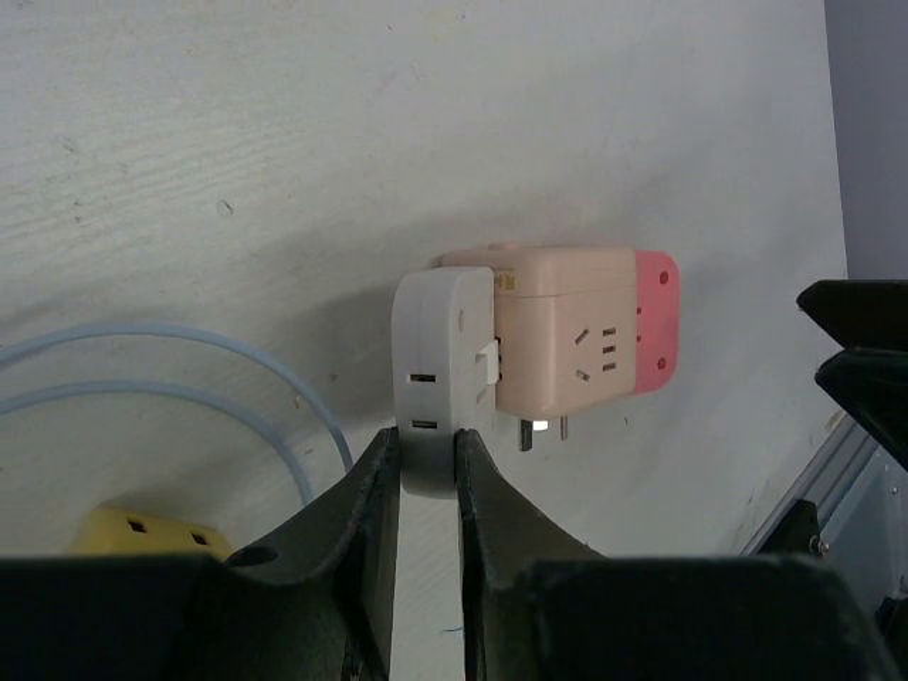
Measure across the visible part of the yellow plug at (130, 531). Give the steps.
Physical size ≈ 3.9 cm
Edge pixels: (79, 530), (223, 535)
Size in pixels = √((223 − 79)² + (535 − 530)²) = 144 px
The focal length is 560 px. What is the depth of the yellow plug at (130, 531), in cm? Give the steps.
Distance = focal length × physical size / size in pixels = 560 × 3.9 / 144 = 15.2 cm
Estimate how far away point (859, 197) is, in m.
0.487
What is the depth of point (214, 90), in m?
0.165
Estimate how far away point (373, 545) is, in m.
0.081
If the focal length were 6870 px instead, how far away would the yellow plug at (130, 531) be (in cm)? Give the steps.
Distance = focal length × physical size / size in pixels = 6870 × 3.9 / 144 = 186.1 cm
